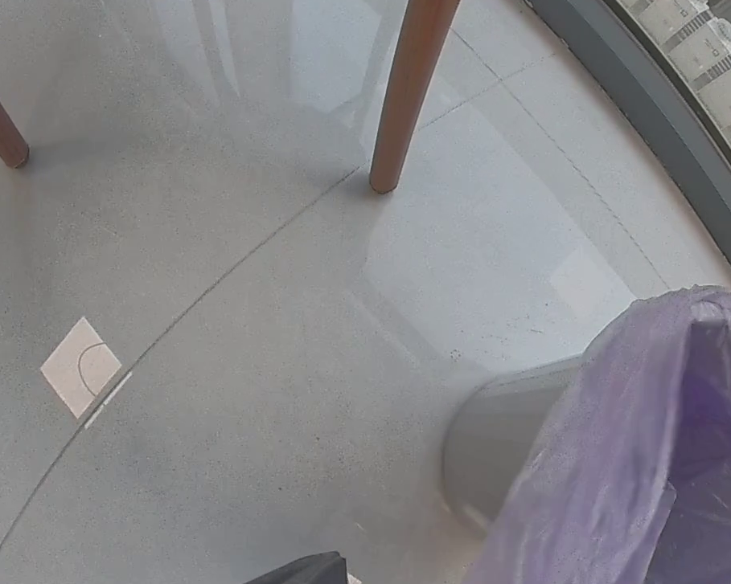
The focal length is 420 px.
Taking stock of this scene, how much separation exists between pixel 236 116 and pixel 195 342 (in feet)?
0.700

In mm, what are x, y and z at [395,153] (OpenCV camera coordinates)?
(20, -112, 343)

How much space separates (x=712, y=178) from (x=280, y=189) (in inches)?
20.44

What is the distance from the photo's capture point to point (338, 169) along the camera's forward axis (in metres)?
0.411

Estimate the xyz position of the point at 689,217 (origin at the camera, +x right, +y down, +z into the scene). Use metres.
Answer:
(0.427, -0.122, 0.455)

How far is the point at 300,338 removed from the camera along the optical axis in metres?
0.373

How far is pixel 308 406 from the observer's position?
0.360m

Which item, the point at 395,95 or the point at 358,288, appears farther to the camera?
the point at 358,288

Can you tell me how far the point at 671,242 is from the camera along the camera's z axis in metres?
0.441

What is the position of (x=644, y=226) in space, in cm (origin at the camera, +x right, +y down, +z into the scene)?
(33.5, -9.5, 44.1)

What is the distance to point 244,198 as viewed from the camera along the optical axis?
0.397 m

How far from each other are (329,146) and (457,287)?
0.608 ft

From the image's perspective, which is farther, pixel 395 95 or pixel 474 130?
pixel 474 130

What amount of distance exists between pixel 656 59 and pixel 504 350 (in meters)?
0.463

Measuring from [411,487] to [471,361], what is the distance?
129mm

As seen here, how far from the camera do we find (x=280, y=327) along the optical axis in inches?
14.72

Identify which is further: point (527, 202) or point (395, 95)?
point (527, 202)

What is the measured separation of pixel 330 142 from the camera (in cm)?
41.7

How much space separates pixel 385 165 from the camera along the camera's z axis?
361 mm

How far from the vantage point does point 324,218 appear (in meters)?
0.399

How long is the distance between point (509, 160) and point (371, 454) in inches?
13.12
